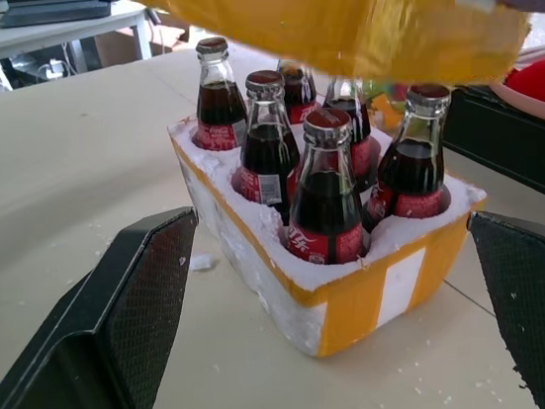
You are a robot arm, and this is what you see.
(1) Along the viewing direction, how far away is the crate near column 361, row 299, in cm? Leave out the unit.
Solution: 25.7
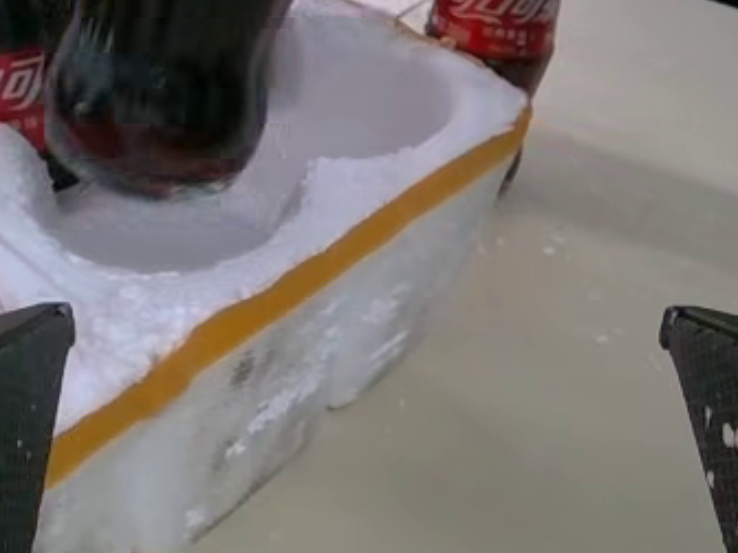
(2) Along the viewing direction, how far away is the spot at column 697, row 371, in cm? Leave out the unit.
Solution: 9.9
